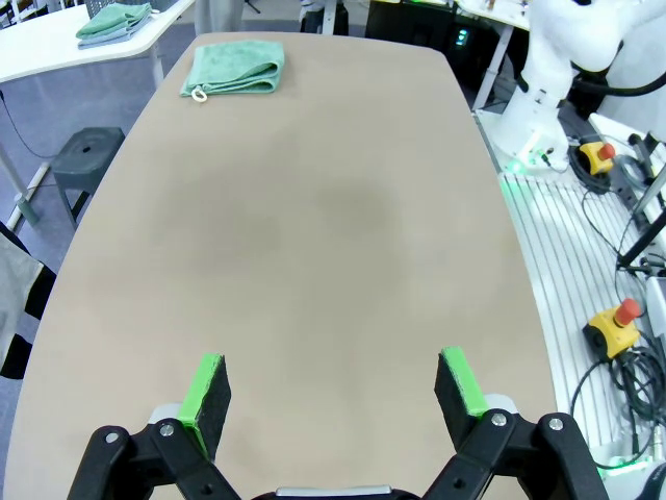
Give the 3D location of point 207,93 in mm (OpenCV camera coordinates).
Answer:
(-222, -291, 609)

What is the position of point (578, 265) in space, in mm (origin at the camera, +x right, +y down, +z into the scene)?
(495, 18, 649)

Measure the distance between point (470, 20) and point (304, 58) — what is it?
2129 mm

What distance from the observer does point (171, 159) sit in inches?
19.99

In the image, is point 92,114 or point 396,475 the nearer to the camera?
point 396,475

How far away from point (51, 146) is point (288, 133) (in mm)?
2131

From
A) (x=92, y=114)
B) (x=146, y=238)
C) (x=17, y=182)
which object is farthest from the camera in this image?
(x=92, y=114)

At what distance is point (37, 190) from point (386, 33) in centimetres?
200.5

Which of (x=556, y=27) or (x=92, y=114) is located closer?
(x=556, y=27)

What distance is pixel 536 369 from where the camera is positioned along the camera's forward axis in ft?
1.221

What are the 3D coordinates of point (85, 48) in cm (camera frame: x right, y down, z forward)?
(-66.2, -55.8, 75.0)

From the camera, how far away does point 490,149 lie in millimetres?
808

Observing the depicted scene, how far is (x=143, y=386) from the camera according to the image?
1.071 feet

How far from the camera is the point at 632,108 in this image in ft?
6.138

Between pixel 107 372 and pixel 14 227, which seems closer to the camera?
pixel 107 372

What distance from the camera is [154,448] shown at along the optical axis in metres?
0.084

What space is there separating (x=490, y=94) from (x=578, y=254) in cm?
212.9

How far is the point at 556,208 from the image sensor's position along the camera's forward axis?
73.2 centimetres

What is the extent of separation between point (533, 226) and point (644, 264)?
0.292 metres

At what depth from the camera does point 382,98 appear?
640 millimetres

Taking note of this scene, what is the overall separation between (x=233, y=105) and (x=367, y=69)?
0.292 meters

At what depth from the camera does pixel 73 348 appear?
335 mm

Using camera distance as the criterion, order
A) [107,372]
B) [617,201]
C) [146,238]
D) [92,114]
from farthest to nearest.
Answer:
[92,114] → [617,201] → [146,238] → [107,372]
